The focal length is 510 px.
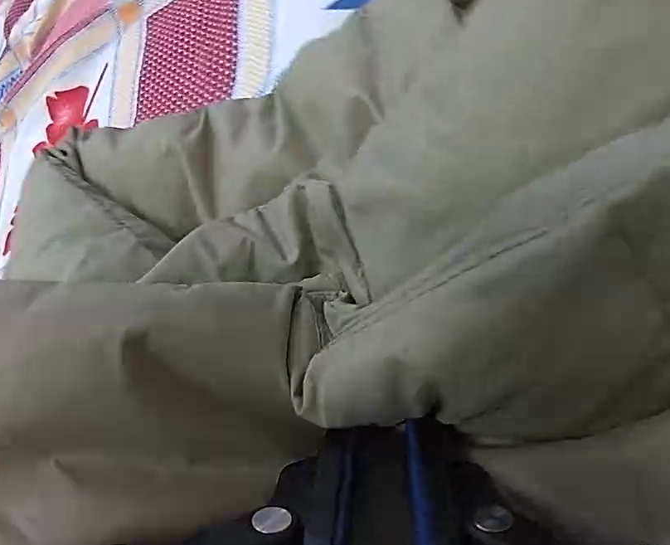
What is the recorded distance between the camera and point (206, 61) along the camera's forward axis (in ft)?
0.845

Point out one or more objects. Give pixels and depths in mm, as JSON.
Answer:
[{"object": "khaki puffer jacket", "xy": [561, 243], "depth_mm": 80}]

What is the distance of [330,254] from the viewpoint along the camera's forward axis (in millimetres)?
145

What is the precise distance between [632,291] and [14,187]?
1.432 feet

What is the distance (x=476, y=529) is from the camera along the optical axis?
0.224ft

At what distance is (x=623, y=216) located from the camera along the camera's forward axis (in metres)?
0.073

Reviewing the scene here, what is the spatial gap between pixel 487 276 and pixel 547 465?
4.3 cm

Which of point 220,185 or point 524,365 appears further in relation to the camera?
point 220,185

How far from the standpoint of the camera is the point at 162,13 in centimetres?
31.0

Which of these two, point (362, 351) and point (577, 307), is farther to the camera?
point (362, 351)

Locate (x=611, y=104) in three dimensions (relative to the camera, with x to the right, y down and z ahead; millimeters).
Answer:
(55, -35, 88)

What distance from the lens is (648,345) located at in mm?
78

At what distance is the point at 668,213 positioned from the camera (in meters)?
0.069

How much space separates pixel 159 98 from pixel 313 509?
266 mm

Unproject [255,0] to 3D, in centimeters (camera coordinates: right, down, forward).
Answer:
(-4.5, -14.4, 24.3)

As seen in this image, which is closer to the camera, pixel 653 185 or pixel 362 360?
pixel 653 185

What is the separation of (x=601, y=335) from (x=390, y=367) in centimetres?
4.1

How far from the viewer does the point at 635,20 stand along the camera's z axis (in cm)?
8.7
